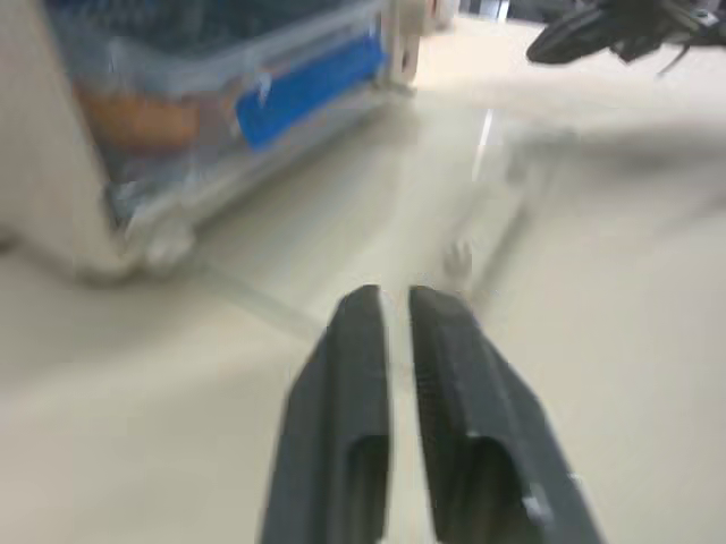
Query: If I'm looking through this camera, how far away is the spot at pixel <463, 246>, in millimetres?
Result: 239
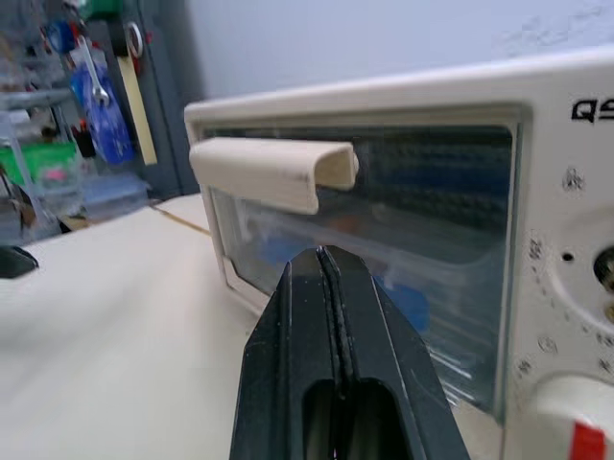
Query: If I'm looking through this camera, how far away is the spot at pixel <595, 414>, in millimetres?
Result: 120
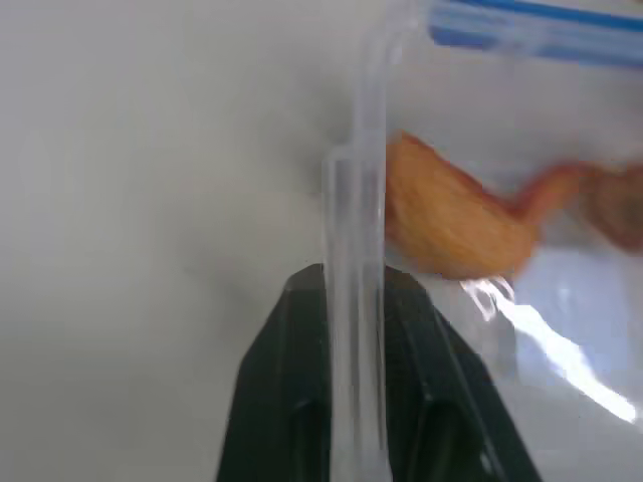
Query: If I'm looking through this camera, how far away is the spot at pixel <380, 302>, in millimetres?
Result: 81
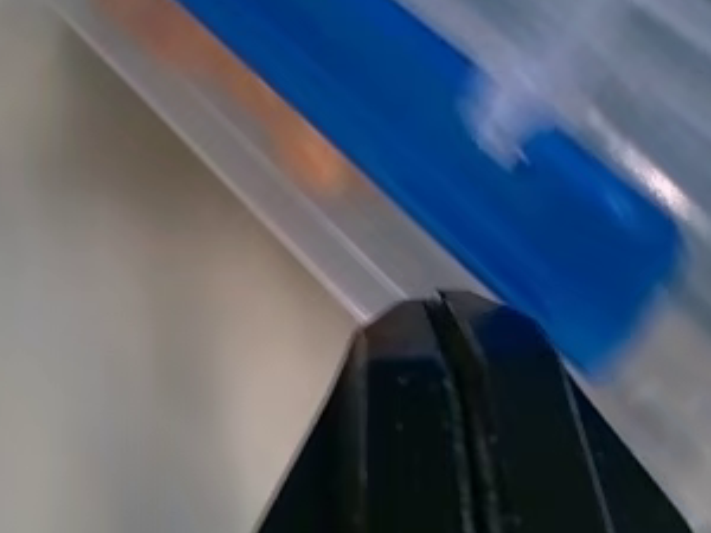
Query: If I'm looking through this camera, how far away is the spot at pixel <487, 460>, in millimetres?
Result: 64
